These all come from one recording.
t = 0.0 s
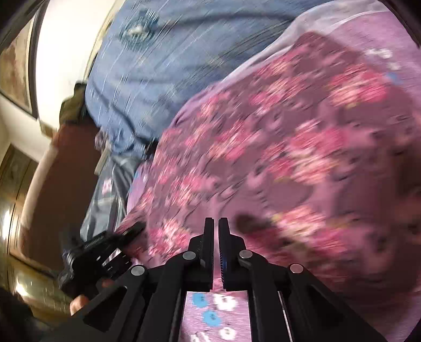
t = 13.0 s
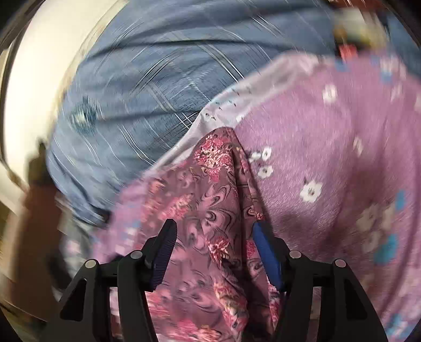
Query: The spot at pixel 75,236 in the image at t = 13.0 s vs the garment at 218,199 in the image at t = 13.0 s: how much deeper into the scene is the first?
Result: roughly 34.0 cm
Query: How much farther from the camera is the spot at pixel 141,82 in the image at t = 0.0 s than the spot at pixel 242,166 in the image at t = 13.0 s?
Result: 21.2 cm
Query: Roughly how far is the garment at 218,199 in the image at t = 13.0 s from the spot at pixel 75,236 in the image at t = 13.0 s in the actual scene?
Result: roughly 75.4 cm
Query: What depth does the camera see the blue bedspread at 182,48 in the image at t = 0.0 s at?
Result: roughly 31.9 cm
